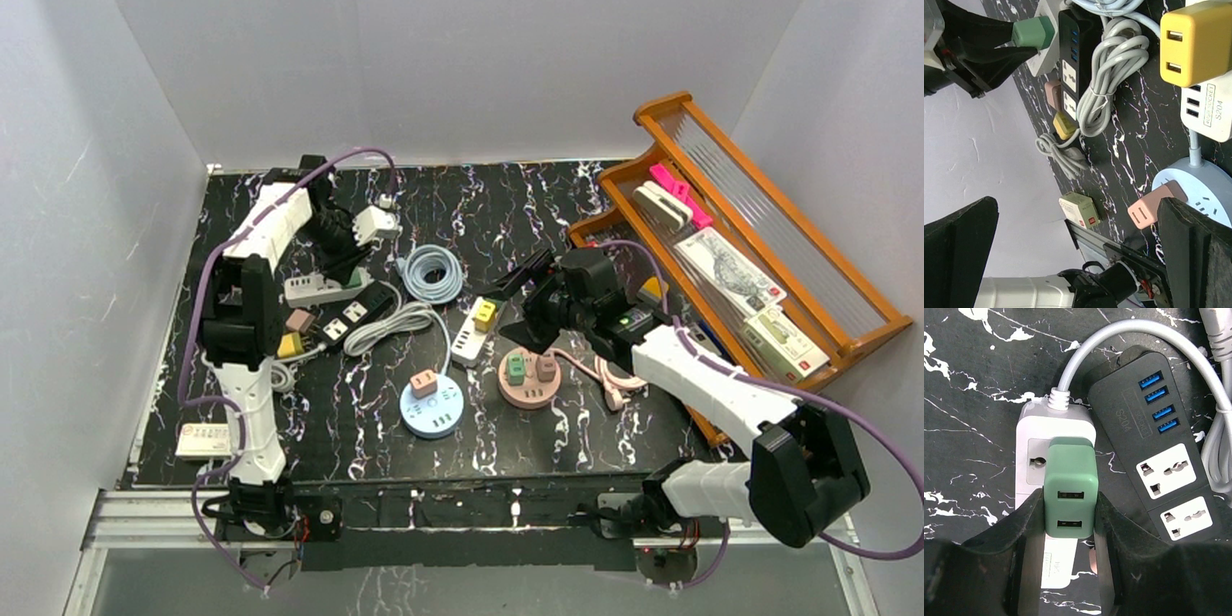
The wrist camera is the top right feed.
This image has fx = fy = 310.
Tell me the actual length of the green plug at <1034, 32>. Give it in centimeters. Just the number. 5.3
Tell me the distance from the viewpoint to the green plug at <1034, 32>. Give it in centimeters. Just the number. 37.8
